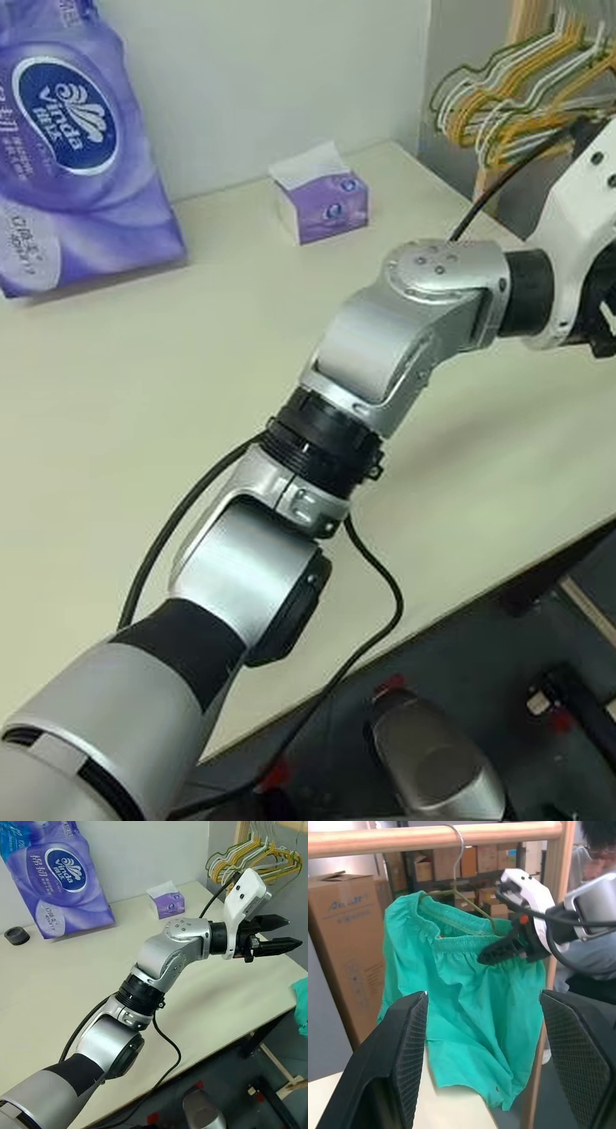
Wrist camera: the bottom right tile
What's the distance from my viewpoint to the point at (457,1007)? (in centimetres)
38.6 cm

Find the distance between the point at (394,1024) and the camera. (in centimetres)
7.5 cm

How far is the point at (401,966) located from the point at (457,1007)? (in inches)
4.1 in

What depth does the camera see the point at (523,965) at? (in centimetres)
34.0 cm

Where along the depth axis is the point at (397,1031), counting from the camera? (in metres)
0.072 m

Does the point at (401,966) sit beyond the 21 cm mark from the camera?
yes

